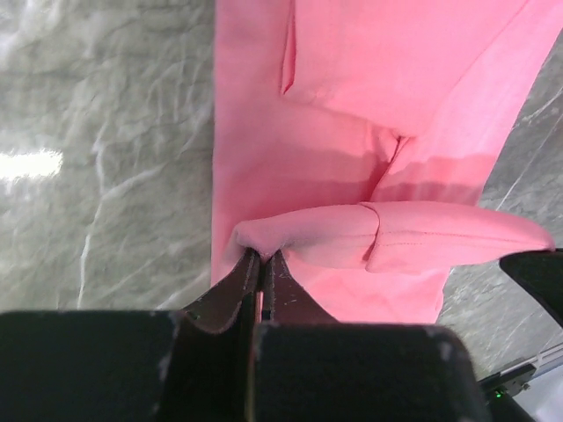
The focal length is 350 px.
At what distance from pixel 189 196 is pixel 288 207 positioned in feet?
0.18

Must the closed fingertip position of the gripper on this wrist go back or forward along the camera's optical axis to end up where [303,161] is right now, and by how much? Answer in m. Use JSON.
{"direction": "forward", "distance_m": 0.035}

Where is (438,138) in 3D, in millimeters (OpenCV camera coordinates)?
(97, -46, 211)

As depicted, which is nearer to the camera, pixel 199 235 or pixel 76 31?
pixel 76 31

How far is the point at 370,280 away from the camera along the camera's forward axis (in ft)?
0.79

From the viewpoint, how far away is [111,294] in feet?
0.60

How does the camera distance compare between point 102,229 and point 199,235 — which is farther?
point 199,235

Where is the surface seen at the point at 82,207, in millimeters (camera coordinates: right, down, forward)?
(-90, -3, 155)

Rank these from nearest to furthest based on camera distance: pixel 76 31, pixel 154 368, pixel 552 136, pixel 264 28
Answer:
1. pixel 154 368
2. pixel 76 31
3. pixel 264 28
4. pixel 552 136

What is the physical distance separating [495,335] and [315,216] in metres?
0.40

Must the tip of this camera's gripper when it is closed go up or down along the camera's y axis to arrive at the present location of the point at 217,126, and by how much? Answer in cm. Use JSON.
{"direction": "up", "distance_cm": 5.8}

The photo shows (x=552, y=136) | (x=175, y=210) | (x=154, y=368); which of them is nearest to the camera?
(x=154, y=368)

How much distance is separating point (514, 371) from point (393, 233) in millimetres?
527

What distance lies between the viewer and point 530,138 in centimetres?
25.9

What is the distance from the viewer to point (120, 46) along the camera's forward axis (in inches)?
5.15

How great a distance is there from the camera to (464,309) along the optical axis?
357 millimetres

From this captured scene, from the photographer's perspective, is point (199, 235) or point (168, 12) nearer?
point (168, 12)

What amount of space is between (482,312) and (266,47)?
0.37m

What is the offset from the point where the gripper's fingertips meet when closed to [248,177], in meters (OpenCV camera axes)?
(-0.011, -0.036, 0.030)

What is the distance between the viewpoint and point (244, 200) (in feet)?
0.61

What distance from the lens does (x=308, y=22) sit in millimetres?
149

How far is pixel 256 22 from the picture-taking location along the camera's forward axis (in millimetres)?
145

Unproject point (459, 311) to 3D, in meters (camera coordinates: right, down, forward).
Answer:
(0.187, 0.103, 0.356)

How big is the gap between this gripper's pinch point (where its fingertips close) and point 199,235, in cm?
5.3

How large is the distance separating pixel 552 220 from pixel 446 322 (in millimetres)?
145

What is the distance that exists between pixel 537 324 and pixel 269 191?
0.49 m

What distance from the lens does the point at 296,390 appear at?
0.097 ft
